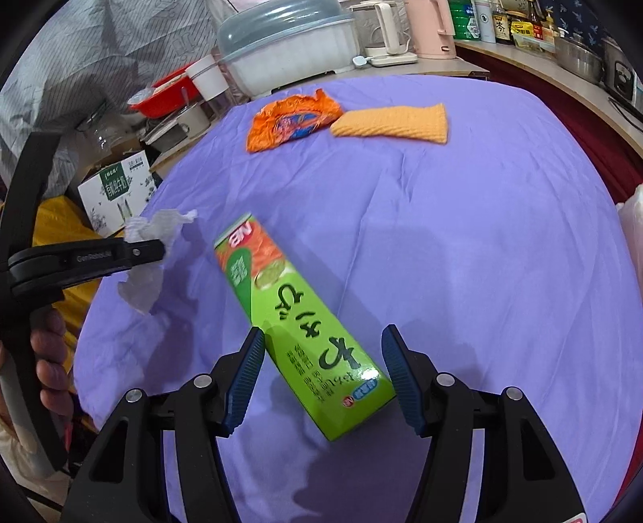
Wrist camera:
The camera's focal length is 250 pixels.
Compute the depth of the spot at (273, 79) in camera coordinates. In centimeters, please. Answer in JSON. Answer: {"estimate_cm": 54.7}
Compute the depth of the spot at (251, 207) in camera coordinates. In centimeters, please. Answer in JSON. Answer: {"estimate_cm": 23.2}
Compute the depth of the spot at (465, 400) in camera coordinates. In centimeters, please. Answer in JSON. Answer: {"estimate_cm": 6.2}
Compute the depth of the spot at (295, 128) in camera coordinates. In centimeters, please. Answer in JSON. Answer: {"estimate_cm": 28.6}
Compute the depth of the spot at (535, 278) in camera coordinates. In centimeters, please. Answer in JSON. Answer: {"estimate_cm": 12.1}
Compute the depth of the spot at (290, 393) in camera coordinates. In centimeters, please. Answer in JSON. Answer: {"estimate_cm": 13.2}
